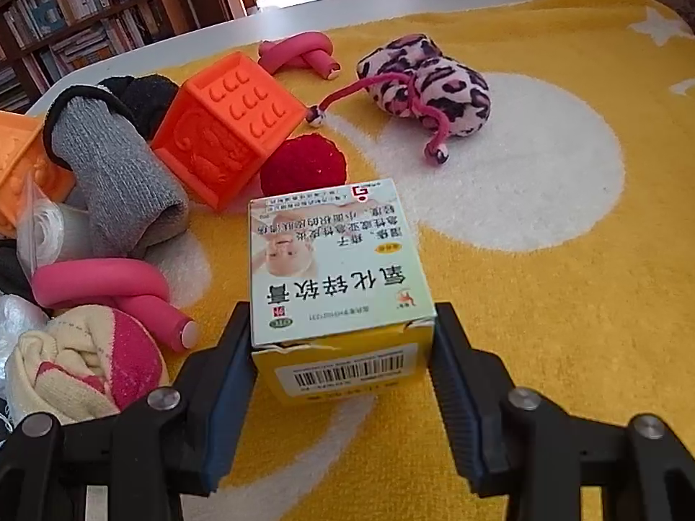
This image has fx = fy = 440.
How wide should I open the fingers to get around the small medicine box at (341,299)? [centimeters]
~4.4 centimeters
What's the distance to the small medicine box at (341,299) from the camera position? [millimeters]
~105 millimeters
